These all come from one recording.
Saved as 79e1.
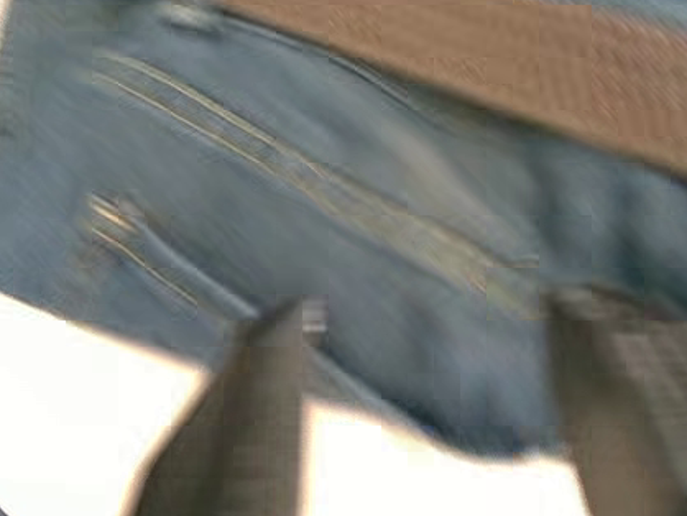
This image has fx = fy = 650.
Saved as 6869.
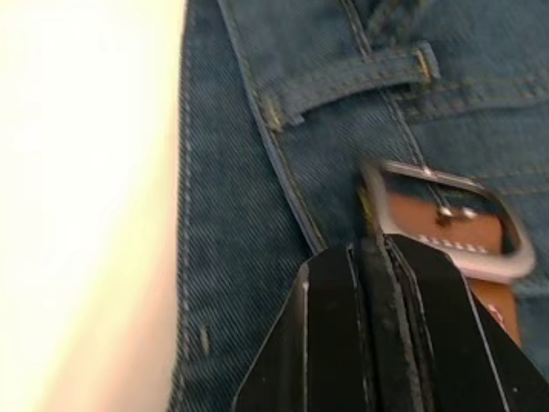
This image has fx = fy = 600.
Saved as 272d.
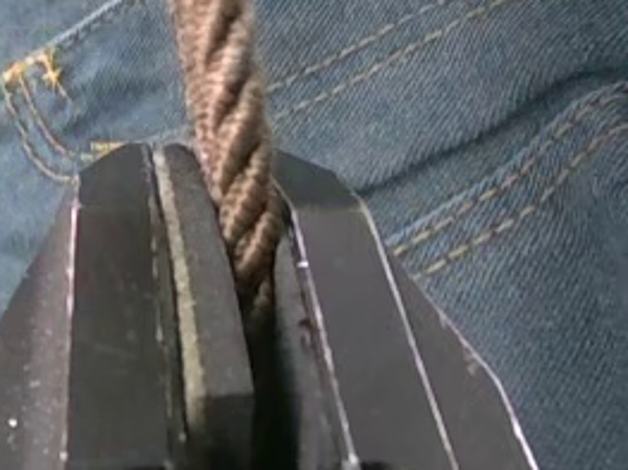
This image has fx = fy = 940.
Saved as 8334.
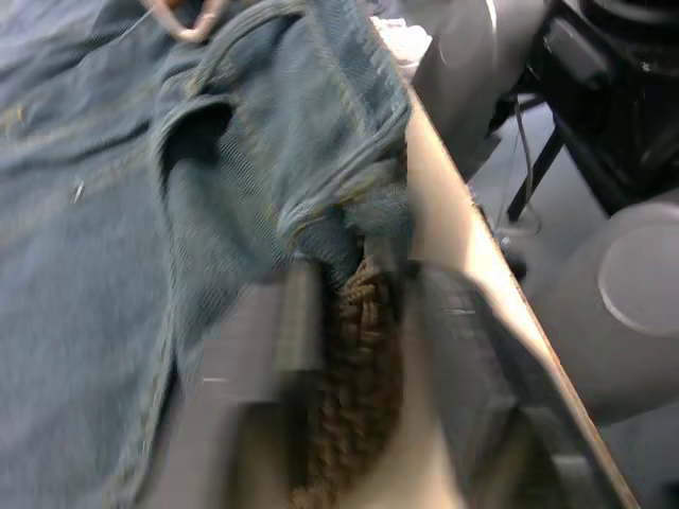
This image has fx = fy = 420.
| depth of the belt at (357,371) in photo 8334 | 8.3 centimetres |
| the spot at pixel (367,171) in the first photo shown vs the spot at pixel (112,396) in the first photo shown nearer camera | the spot at pixel (367,171) in the first photo shown |
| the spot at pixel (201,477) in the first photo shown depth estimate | 6.4 centimetres |
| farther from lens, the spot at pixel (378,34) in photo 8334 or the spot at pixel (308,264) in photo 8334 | the spot at pixel (378,34) in photo 8334 |
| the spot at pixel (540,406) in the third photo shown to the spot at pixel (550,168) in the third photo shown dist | 3.8 centimetres |
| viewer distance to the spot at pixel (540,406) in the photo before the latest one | 15.7 centimetres |
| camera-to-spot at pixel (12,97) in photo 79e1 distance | 21.8 centimetres |
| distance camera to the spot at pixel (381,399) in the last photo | 8.6 centimetres |
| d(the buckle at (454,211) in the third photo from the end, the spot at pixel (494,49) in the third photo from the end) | 5.4 centimetres |
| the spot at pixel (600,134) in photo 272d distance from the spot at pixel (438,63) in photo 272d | 3.1 centimetres |
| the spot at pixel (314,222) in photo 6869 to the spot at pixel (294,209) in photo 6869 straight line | 0.5 centimetres |
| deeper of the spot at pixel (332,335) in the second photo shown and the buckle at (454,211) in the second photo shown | the buckle at (454,211) in the second photo shown |
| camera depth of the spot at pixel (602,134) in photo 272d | 16.2 centimetres |
